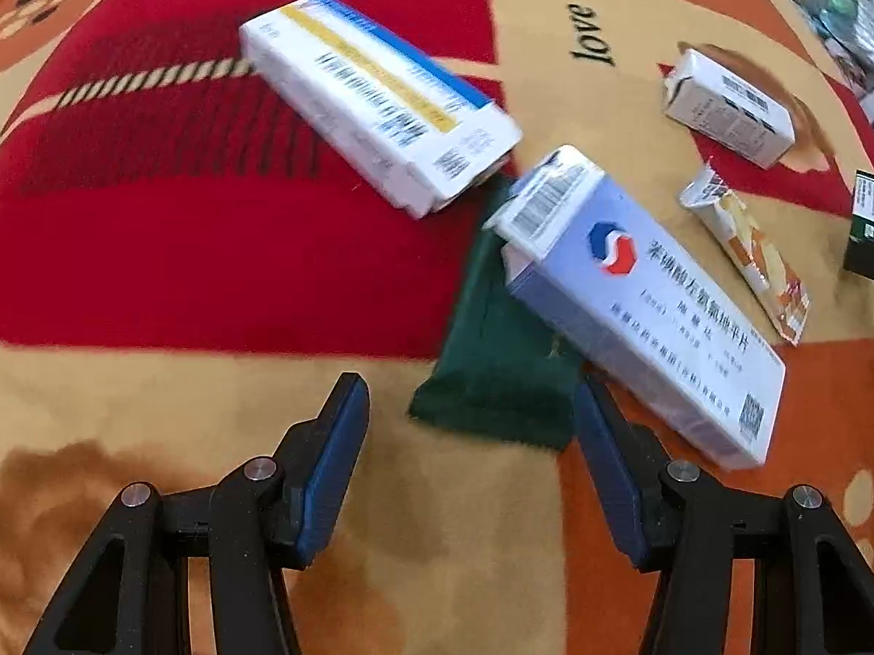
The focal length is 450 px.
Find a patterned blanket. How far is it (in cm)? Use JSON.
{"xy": [144, 274], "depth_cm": 12.6}
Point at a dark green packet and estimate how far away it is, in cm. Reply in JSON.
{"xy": [506, 375], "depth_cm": 12.7}
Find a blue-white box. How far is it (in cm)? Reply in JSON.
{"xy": [590, 261], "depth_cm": 12.6}
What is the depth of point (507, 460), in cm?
12.9
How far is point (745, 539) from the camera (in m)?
0.062
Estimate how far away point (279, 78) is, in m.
0.156
